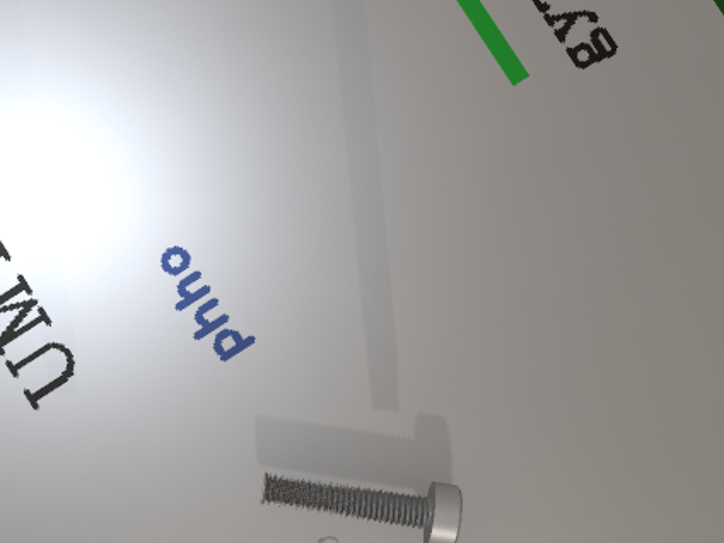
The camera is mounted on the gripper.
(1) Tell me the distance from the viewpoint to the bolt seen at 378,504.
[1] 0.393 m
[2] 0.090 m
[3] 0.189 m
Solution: 3
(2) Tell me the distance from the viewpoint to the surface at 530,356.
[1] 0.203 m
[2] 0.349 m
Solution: 1
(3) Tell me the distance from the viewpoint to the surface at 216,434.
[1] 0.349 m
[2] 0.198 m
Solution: 2
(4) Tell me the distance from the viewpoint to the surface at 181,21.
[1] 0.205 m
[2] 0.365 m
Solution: 1
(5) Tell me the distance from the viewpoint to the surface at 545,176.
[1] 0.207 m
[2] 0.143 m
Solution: 1
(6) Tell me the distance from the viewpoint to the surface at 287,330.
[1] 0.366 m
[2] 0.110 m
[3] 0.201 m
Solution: 3
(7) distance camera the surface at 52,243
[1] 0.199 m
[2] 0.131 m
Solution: 1
